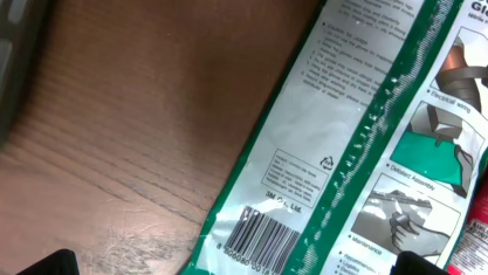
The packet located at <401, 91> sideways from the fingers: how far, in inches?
right: 3.8
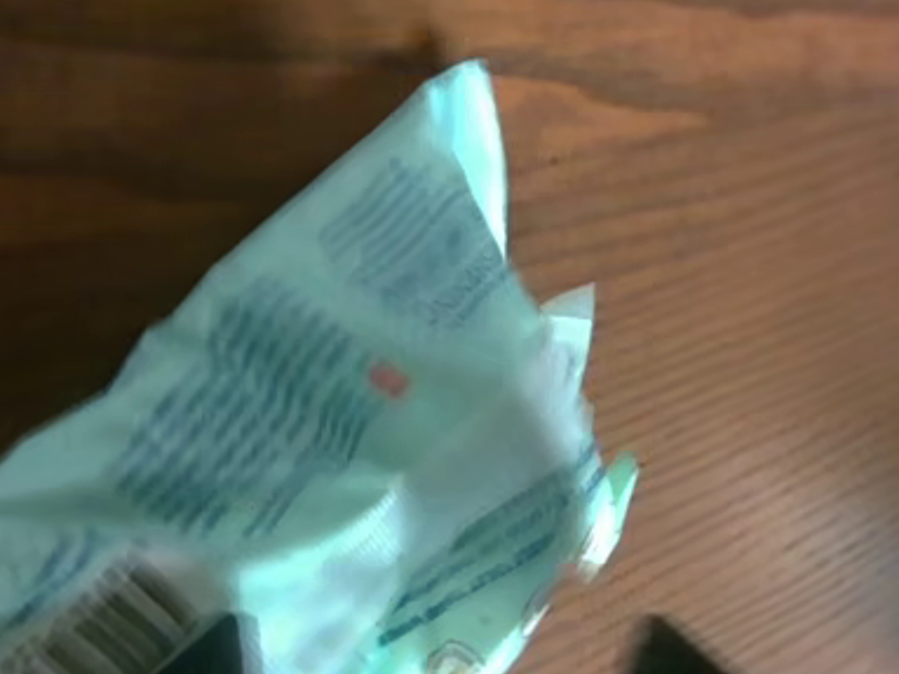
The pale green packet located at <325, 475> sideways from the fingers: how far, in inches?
left: 0.6
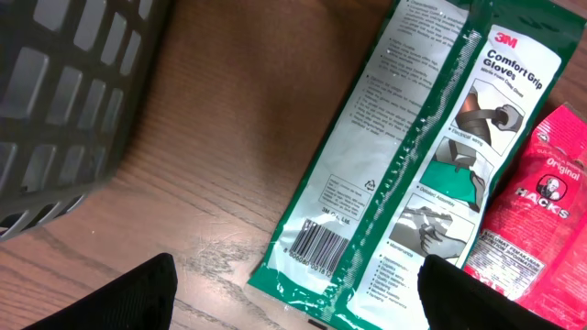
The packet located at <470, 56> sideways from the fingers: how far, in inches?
right: 5.0
